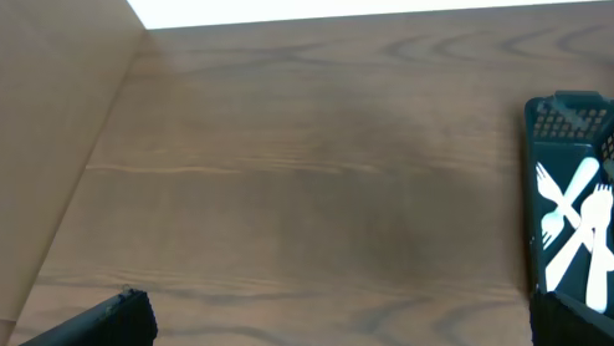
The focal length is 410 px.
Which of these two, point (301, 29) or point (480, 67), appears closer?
point (480, 67)

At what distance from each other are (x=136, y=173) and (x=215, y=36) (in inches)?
12.71

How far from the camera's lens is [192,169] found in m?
0.68

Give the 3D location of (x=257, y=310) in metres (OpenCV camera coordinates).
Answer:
(-0.064, 0.181, 0.538)

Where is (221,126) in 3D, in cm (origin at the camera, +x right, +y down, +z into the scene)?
(-14.5, -8.1, 70.9)

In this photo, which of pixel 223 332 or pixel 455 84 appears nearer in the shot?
pixel 223 332

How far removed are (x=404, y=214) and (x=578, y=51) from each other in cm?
41.1

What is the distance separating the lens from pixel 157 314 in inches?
22.31

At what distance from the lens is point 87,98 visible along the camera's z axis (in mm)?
735

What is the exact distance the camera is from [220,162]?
2.201ft

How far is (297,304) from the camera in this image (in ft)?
1.74

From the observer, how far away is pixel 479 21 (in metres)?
0.70

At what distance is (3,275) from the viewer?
0.59m

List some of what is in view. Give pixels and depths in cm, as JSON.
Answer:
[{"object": "brown panel", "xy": [11, 132], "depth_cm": 59.9}]

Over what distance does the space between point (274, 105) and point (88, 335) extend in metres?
0.65

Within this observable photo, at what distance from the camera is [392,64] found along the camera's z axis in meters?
0.70

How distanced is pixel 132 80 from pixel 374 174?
1.727 ft

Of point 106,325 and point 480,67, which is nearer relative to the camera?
point 106,325
